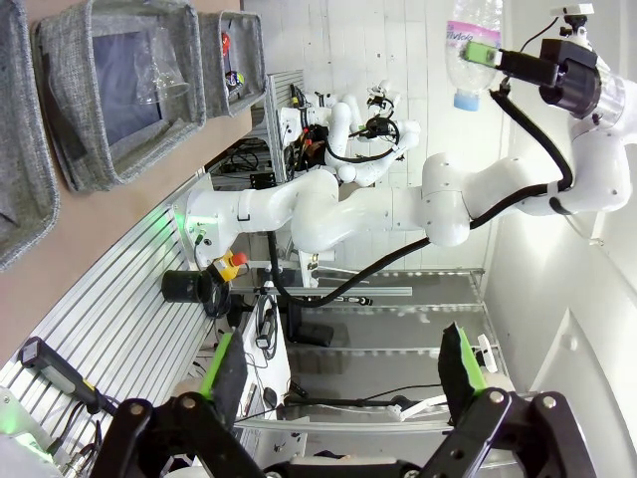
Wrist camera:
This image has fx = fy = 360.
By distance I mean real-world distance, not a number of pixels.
> What is the distance between point x=75, y=281 and point x=349, y=351, measured point to point? A rough figure will do.
3143 mm
> Find the distance between point x=188, y=275 and the camera. A rough figure will do.
827 mm
> how far is it point x=188, y=275 to point x=482, y=144
A rough figure will do.
3480 mm
> Tell me how far it is between point x=476, y=81 and point x=120, y=334. A rough figure will do.
742 mm
> How far from the camera would you say point x=99, y=345 is? A rough figure will do.
569 mm
